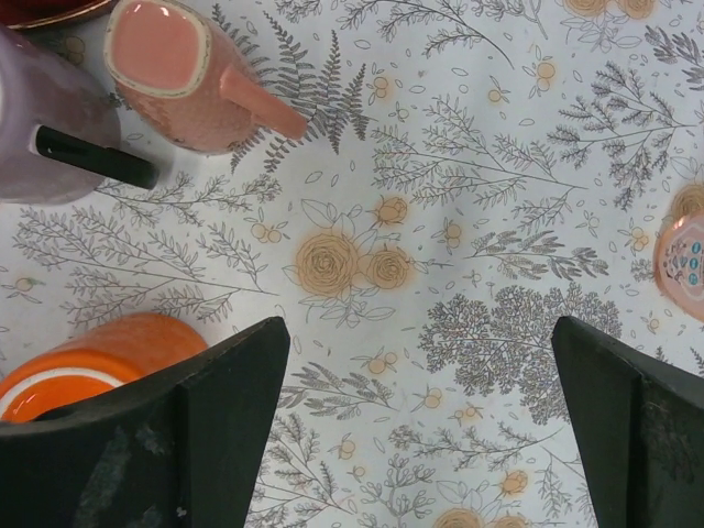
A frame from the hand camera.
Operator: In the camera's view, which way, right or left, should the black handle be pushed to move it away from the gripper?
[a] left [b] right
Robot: a
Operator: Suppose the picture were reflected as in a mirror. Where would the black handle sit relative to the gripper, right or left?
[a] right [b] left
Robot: a
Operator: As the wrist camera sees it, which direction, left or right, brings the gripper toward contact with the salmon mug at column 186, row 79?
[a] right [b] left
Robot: b
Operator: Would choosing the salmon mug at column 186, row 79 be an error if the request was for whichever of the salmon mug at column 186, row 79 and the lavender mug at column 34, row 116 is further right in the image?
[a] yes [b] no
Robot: b
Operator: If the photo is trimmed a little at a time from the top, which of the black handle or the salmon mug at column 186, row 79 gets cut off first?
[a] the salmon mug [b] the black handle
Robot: a
